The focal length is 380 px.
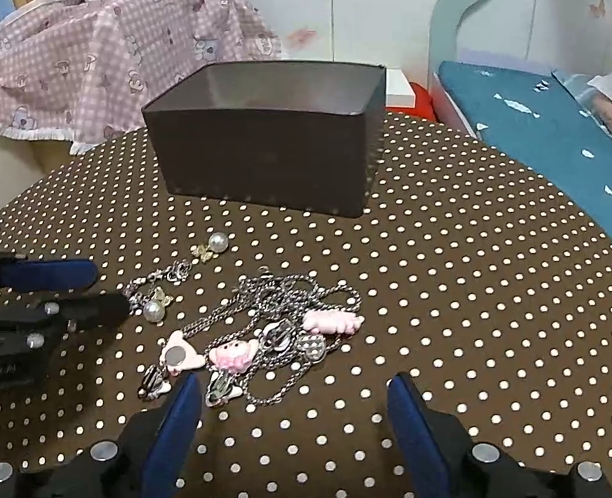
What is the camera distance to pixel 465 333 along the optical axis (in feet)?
0.534

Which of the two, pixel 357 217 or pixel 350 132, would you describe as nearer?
pixel 350 132

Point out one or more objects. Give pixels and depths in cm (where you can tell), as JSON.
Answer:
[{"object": "pearl earring chain", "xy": [154, 311]}, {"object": "dark metal tin", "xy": [270, 160], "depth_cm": 21.4}, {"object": "pink checked cloth", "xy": [111, 49], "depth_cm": 62.7}]

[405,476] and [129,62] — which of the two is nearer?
[405,476]

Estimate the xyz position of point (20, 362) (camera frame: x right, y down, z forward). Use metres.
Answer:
(-0.101, 0.038, 0.101)

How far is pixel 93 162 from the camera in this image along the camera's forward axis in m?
0.317

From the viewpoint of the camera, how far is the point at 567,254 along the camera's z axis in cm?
19.5

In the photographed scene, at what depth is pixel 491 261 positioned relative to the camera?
19.4 centimetres

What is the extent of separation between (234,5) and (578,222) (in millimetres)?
1126

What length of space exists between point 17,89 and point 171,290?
3.097 ft

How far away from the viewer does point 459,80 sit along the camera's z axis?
1143 millimetres

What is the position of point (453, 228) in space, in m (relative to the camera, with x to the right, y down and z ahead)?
(0.089, -0.014, 0.215)

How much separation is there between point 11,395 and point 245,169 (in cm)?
19.0

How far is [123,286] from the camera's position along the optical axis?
0.197 metres

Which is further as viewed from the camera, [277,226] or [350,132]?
[277,226]

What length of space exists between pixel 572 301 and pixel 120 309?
0.799ft

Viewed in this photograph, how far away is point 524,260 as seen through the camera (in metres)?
0.193

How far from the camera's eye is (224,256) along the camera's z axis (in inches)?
8.24
